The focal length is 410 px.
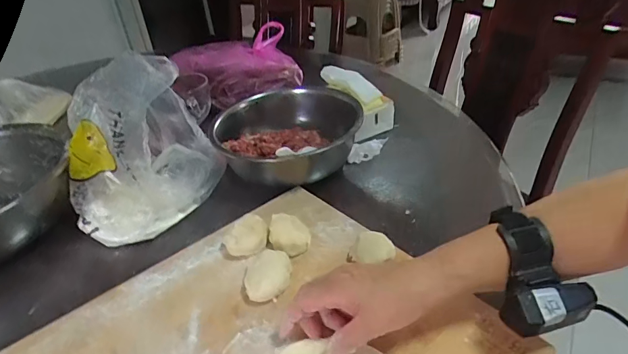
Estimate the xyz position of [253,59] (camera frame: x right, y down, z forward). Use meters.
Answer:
(-0.126, -0.246, 0.866)

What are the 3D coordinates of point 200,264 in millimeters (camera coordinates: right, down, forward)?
(-129, 99, 471)

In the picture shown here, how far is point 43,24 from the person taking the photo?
5.672 ft

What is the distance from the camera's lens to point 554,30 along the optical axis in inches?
33.92

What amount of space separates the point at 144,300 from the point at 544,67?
2.975 feet

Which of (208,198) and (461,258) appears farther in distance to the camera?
(208,198)

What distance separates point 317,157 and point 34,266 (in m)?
0.424

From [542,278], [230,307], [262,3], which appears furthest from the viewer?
[262,3]

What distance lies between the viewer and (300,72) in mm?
821

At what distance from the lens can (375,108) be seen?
67.8 centimetres

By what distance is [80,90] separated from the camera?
0.628m

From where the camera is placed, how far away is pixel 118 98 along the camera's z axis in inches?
25.58

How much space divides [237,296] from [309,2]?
1.123 meters

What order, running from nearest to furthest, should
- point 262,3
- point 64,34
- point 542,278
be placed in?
point 542,278
point 262,3
point 64,34

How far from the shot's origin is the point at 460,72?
1246 millimetres

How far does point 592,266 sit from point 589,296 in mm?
33

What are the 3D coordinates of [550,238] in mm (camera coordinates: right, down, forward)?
(194, 50, 341)

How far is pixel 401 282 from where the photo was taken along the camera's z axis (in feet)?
1.101

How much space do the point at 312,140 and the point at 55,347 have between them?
0.424m

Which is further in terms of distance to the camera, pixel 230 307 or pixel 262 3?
pixel 262 3

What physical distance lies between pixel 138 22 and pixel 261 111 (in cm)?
128.6

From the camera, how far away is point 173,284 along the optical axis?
44.7cm

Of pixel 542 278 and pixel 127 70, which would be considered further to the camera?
pixel 127 70
